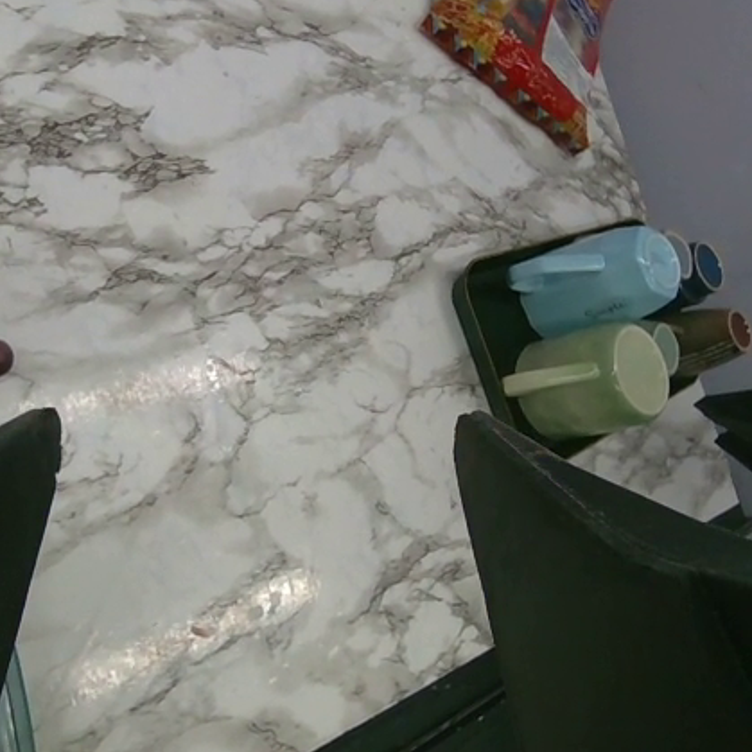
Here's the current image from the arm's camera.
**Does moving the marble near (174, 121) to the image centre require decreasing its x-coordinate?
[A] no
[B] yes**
A

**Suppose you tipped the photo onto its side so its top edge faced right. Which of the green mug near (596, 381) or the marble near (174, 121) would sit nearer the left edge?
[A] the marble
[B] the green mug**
B

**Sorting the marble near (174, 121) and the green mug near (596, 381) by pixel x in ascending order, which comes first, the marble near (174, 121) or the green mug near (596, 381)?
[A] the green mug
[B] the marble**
B

